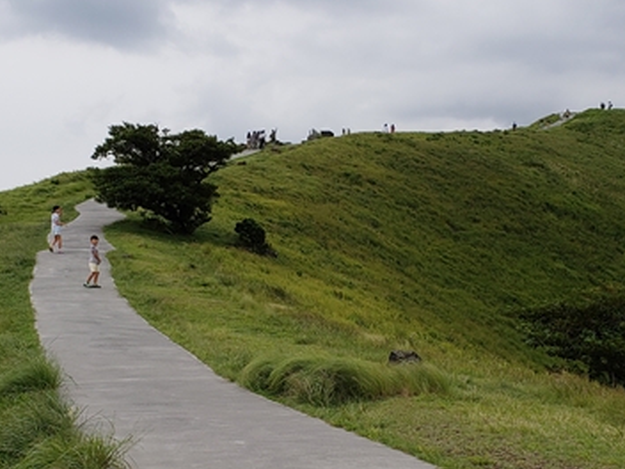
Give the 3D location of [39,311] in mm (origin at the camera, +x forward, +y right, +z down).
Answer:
(17815, -5380, 1539)

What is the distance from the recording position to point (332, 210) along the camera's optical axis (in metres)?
45.6

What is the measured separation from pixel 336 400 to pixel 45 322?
26.2 ft

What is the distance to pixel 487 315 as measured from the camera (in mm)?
36755

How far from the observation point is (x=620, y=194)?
60.7 metres

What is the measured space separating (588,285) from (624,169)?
2588 centimetres

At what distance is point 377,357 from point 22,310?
25.6ft

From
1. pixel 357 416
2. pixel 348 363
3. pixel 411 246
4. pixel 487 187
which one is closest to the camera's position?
pixel 357 416

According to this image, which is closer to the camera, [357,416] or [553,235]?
[357,416]

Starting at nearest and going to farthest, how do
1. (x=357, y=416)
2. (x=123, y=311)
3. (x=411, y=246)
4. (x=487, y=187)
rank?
(x=357, y=416)
(x=123, y=311)
(x=411, y=246)
(x=487, y=187)

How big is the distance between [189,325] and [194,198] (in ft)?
60.0

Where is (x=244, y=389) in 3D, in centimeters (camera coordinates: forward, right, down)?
(1097, -84, 191)

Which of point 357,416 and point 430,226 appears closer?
point 357,416

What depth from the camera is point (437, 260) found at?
4276 cm

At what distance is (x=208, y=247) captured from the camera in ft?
104

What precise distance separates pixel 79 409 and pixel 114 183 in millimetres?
27054

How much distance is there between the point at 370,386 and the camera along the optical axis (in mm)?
10565

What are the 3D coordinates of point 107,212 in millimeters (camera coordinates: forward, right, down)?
(41022, -9256, -965)

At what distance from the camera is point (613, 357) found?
1032 inches

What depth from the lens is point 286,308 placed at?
827 inches

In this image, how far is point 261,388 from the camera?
10.9 m

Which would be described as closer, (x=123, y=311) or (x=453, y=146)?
(x=123, y=311)

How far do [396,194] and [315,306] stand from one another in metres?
28.8
